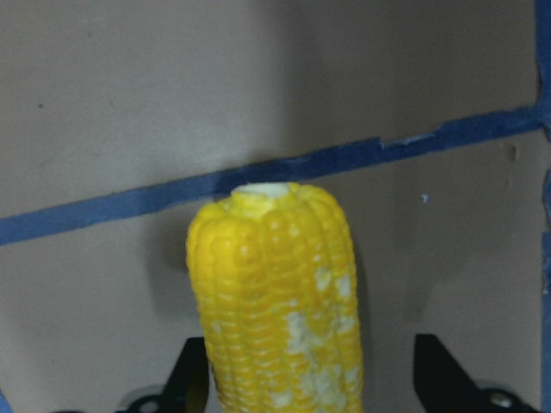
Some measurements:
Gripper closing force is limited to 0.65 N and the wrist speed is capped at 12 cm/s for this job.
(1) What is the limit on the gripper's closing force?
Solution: 0.65 N
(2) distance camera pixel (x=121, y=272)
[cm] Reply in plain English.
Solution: About 16.5 centimeters.
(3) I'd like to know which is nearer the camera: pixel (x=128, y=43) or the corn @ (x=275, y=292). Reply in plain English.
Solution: The corn @ (x=275, y=292), by the look of it.
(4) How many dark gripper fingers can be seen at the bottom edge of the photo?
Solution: Two
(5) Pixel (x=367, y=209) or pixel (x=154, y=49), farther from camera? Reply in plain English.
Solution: Pixel (x=367, y=209) is further.
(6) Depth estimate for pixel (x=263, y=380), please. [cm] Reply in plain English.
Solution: Close to 12.3 centimeters.
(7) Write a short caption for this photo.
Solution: A yellow ear of corn on a greyish-brown surface marked with blue lines.
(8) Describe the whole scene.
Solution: A yellow ear of corn with some pale patches lies on a dull greyish-brown surface. Blue strips that look like tape cross the surface above it and along the right side. Dark gripper parts show at the bottom, on either side of the corn.
